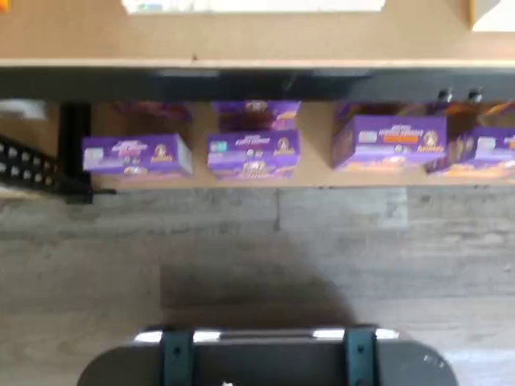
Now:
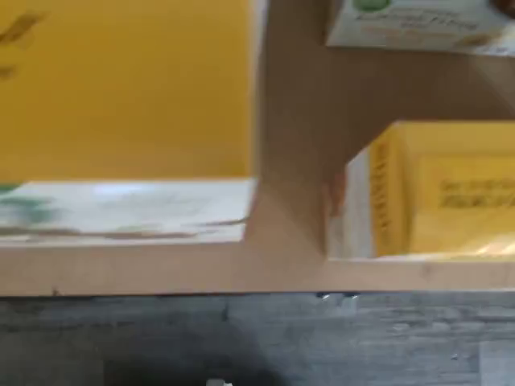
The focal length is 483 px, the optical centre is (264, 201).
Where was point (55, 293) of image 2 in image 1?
[194, 60]
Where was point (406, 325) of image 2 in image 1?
[459, 236]
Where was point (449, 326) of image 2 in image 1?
[502, 238]
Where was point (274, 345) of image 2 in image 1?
[325, 254]
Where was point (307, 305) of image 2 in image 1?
[358, 217]
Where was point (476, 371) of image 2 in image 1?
out of view
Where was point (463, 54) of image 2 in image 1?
out of view
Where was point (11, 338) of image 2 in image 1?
[69, 243]
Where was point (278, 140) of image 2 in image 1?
out of view
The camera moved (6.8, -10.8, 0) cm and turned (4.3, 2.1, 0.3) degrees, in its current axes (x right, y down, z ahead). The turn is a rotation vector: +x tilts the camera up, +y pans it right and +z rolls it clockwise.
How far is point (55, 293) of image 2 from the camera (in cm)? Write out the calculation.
Same point in image 1: (194, 60)
Lens distortion: small
Without the rotation = (194, 60) rotated by (-4.3, -2.1, -0.3) degrees = (177, 98)
Parallax in y = 98 - 293 = -195 px
Pixels from centre = 98 - 201 = -103 px
Depth = (focal length * move down - pixels from centre * move ahead) / parallax = (483 * (-10.8) - (-103) * 0) / (-195) = (-5216.4 - 0) / (-195) = -5216.4 / (-195) = 26.8 cm
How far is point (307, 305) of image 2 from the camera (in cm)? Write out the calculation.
Same point in image 1: (358, 217)
Lens distortion: small
Without the rotation = (358, 217) rotated by (-4.3, -2.1, -0.3) degrees = (340, 253)
Parallax in y = 253 - 305 = -52 px
Pixels from centre = 253 - 201 = 52 px
Depth = (focal length * move down - pixels from centre * move ahead) / parallax = (483 * (-10.8) - 52 * 0) / (-52) = (-5216.4 - 0) / (-52) = -5216.4 / (-52) = 100.3 cm
